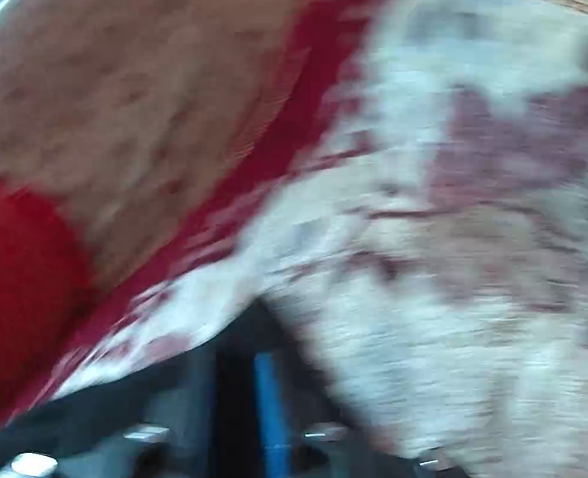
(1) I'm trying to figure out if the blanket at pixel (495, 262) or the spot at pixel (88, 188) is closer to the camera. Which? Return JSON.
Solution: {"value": "blanket at pixel (495, 262)"}
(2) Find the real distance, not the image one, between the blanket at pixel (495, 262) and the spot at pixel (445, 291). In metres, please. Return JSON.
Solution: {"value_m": 0.027}
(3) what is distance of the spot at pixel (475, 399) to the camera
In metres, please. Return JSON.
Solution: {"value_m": 0.123}
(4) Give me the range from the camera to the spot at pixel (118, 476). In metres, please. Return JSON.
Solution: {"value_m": 0.054}
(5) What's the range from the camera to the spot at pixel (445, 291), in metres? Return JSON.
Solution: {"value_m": 0.157}
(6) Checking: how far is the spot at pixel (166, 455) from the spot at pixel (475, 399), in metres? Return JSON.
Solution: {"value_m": 0.116}
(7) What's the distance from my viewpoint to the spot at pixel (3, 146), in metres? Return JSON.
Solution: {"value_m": 0.466}
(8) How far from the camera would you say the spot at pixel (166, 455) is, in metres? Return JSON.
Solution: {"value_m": 0.066}
